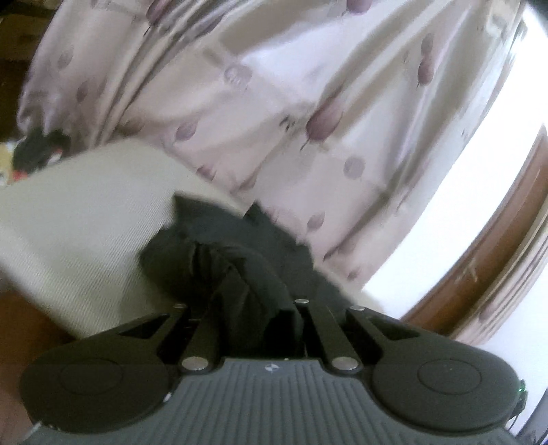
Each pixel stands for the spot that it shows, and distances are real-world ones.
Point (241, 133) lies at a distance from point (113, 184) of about 41.9 cm.
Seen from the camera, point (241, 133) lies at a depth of 72.6 cm.
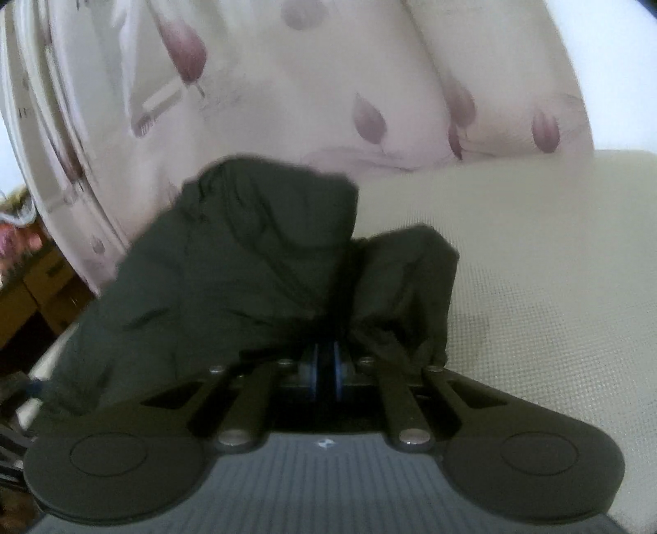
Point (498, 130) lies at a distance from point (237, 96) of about 45.0 cm.
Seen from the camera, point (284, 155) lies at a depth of 54.7 cm.
